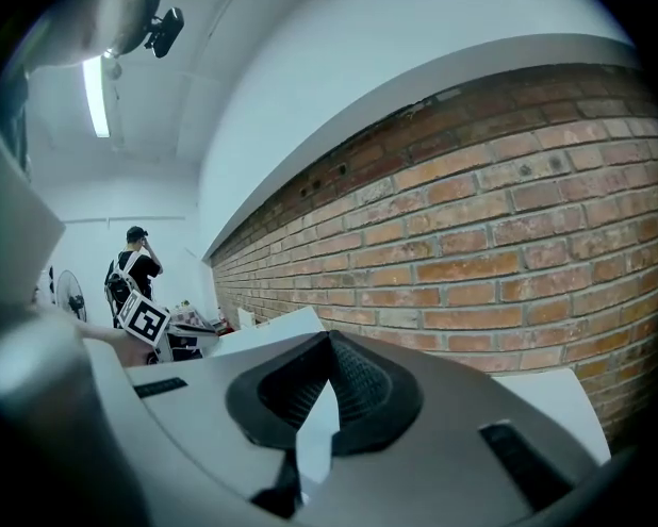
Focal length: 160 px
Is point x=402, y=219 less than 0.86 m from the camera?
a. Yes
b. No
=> a. Yes
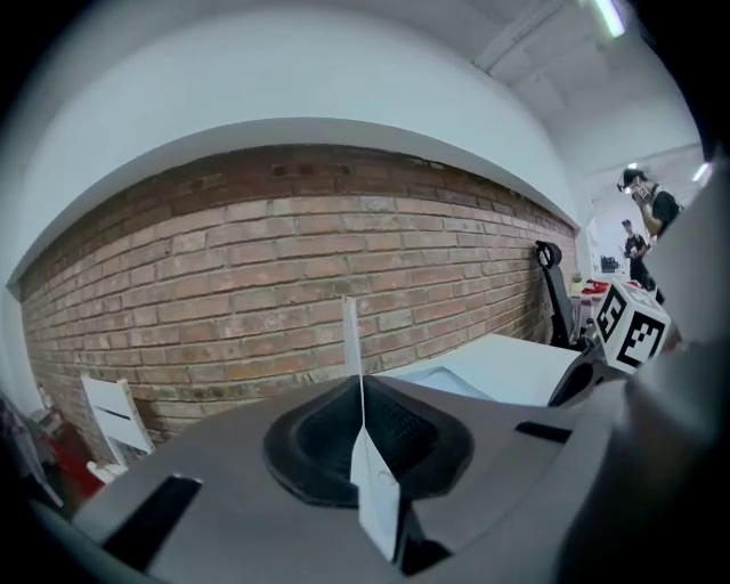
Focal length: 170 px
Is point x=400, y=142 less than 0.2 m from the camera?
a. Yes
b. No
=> b. No
